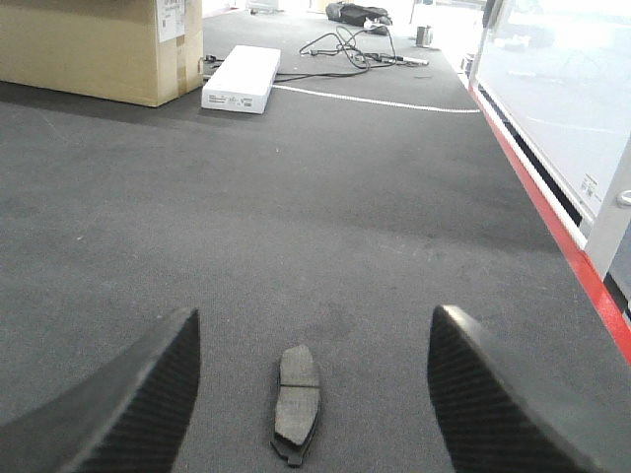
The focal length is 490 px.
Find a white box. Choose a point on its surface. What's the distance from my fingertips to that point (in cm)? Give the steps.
Where the fingertips would meet: pixel (315, 342), depth ≈ 12.0 cm
White box: pixel (240, 86), depth ≈ 112.4 cm
Forward = object depth - fingertip depth = 112.4 - 12.0 = 100.4 cm
Right of the fingertips ≈ -17.3 cm
Down from the fingertips ≈ -34.0 cm
Total distance = √(forward² + right² + down²) = √(100.4² + (-17.3)² + (-34.0)²) = 107.4 cm
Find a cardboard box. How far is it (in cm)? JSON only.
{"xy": [100, 48], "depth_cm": 101.8}
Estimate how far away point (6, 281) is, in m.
0.50
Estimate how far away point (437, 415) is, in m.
0.11
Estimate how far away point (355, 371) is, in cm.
43.7
